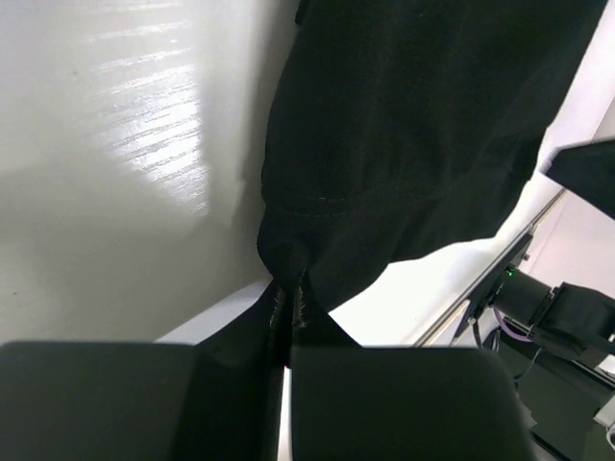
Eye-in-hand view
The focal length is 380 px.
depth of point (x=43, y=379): 32mm
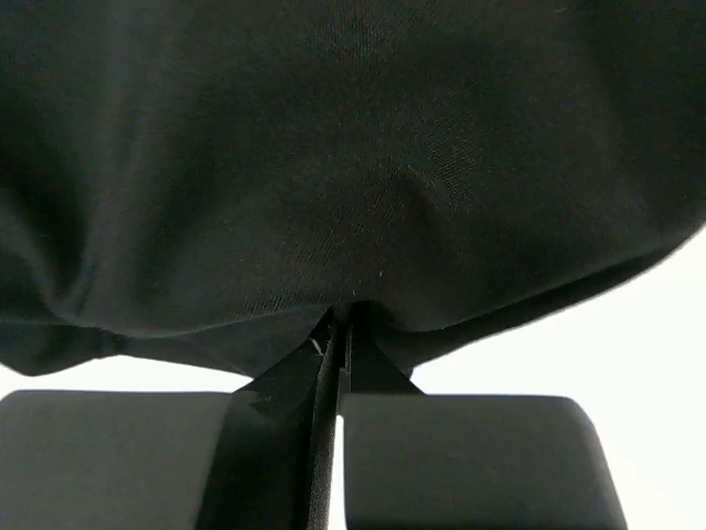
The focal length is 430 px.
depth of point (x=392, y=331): 142mm
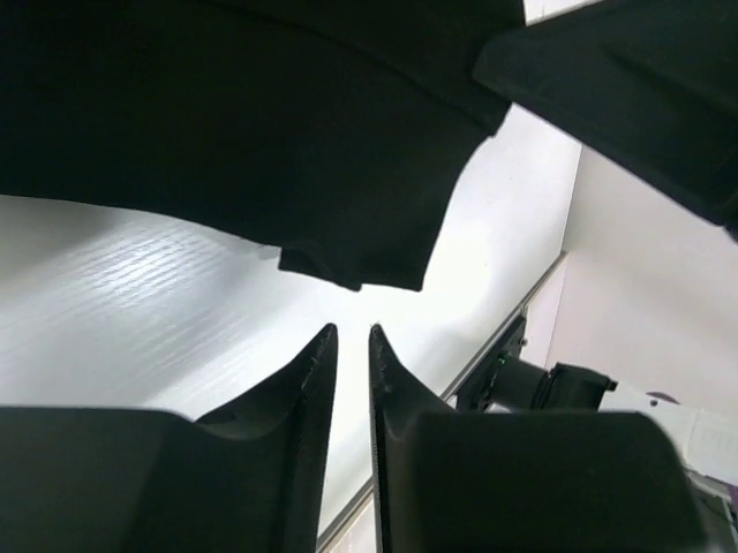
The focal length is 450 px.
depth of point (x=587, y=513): 29mm
